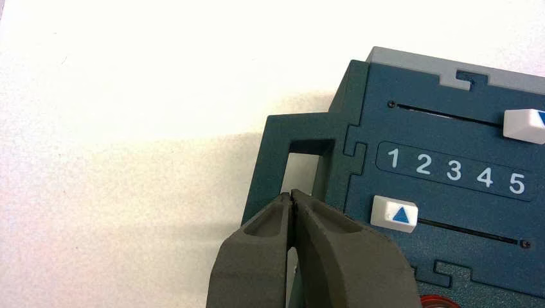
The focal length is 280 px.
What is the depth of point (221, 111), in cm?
22.9
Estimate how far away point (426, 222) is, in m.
0.131
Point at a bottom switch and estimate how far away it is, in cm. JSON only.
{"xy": [394, 214], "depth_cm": 11.8}
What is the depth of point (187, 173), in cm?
22.1
